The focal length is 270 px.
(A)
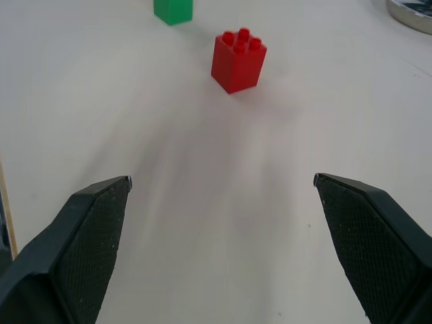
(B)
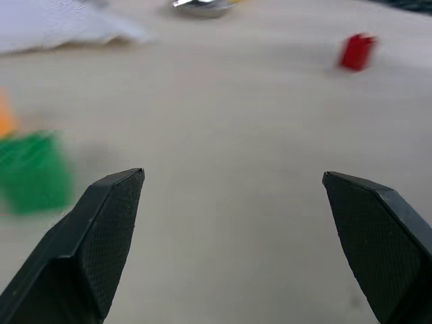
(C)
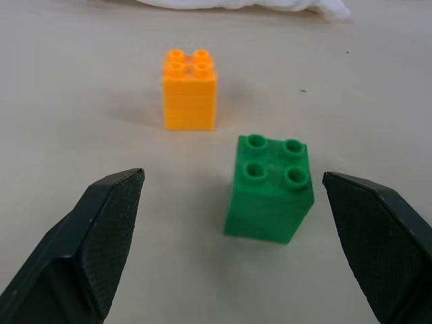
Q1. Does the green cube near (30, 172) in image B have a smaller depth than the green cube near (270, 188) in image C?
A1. no

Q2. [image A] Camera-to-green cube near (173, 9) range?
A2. 0.279 m

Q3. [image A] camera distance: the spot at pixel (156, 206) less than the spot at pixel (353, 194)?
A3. no

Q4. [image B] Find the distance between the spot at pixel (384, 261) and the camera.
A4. 0.067 m

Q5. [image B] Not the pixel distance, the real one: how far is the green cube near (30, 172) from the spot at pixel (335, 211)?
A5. 0.152 m

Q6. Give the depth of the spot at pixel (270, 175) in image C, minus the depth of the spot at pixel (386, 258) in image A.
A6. 0.043 m

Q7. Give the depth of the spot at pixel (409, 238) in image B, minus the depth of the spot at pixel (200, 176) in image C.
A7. -0.082 m

